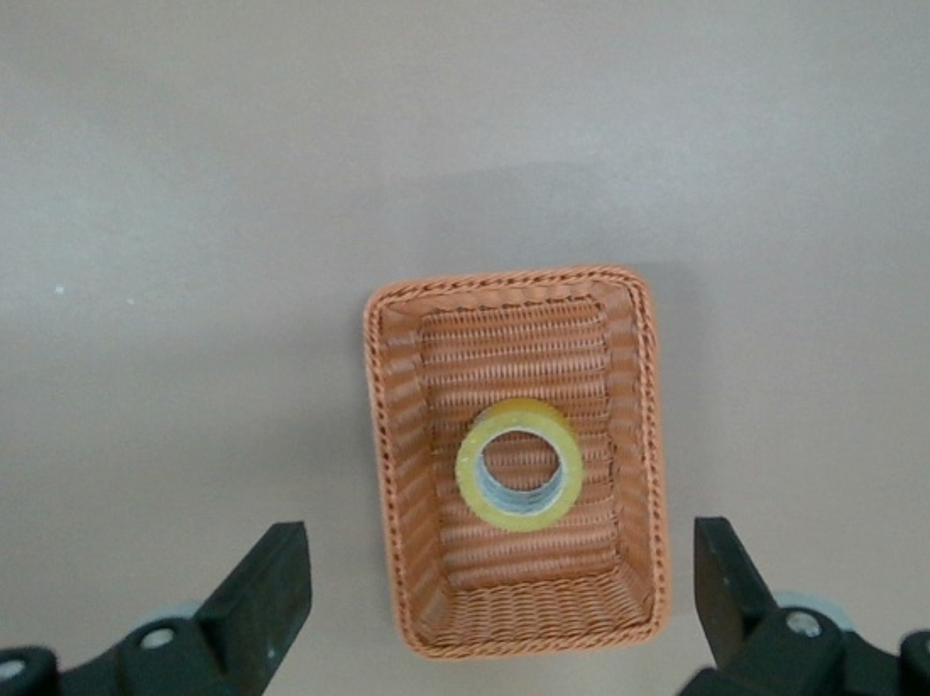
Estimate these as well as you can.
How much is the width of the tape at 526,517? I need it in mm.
110 mm
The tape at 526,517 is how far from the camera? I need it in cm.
57.5 cm
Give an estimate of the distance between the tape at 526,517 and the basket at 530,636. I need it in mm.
109 mm
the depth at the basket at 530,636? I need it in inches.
22.9 in
